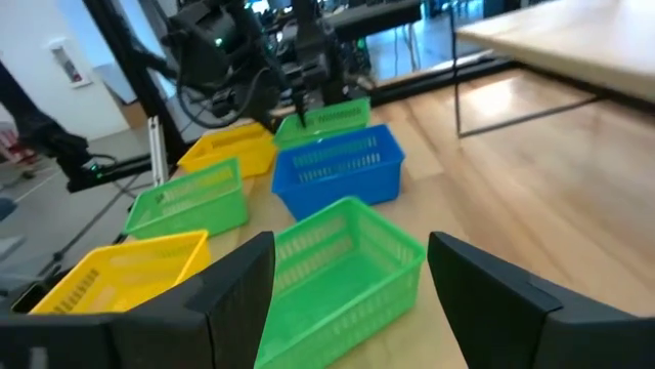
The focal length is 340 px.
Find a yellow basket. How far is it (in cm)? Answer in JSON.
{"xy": [124, 273], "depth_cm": 37.3}
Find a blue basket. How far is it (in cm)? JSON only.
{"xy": [364, 148], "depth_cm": 44.8}
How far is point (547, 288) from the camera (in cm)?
6.8
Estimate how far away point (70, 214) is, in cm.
269.0
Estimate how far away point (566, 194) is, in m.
0.328
